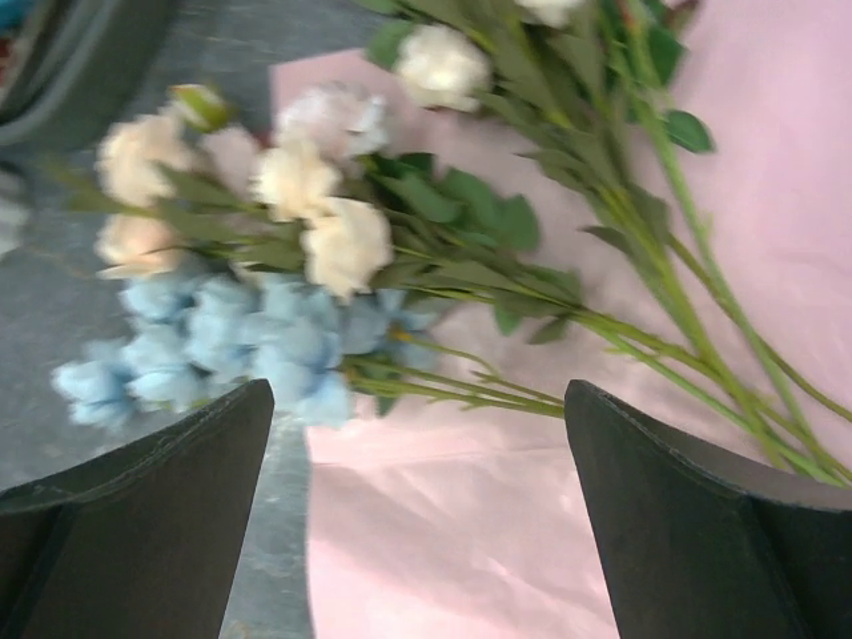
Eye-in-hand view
The side offset from the fingertips to the pink paper sheet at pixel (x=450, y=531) works out to 1.8 centimetres right.
The approach-axis offset between the TCP and the cream rose at pixel (x=442, y=69) is 17.8 centimetres.
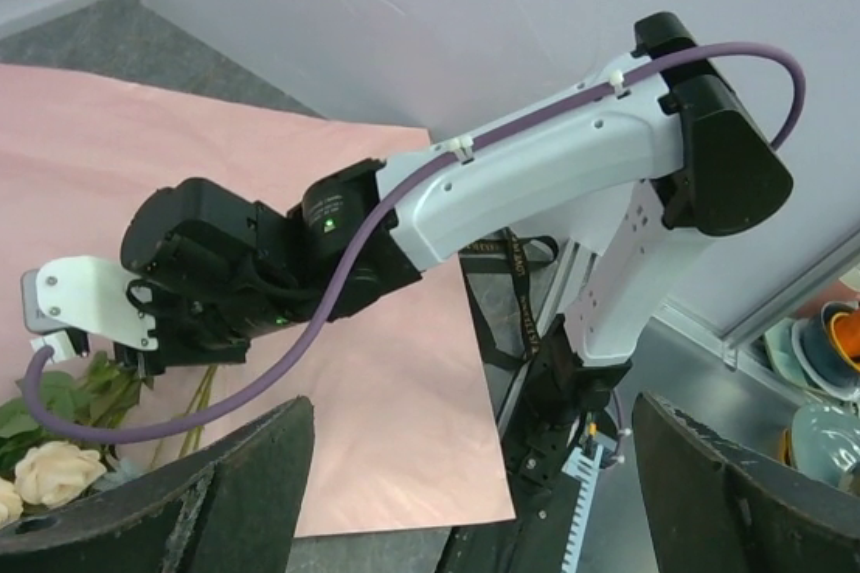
The side offset from the fingertips to the cream rose at pixel (x=53, y=474) works out to 27.7 centimetres left.
The approach-axis offset between the TCP and the cream rose at pixel (x=53, y=474) is 9.7 centimetres.
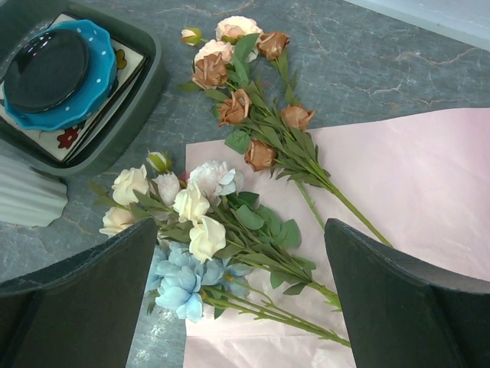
The side offset from the fingertips to the cream rose at pixel (x=208, y=239) works out to 3.4 centimetres left.
The approach-axis offset between the TCP and the pink paper sheet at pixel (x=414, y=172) is 17.9 centimetres.
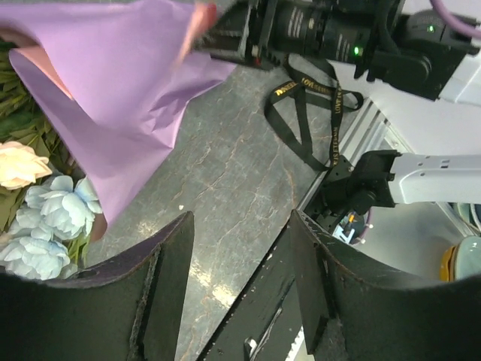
The side offset from the fingertips to the cream rose works out to 19.8 centimetres left.
The approach-axis offset between the TCP and the cream rose is 9.6 centimetres.
